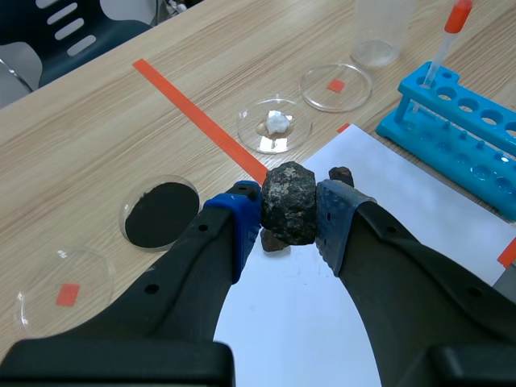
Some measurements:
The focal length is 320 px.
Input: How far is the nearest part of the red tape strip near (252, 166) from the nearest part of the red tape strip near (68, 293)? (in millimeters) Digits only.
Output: 206
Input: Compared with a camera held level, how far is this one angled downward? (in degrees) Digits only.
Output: 57
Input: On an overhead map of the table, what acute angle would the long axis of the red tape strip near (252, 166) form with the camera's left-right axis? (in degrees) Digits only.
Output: 50
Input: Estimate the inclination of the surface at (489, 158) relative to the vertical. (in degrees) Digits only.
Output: 89
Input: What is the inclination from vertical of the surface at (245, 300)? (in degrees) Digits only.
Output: 90
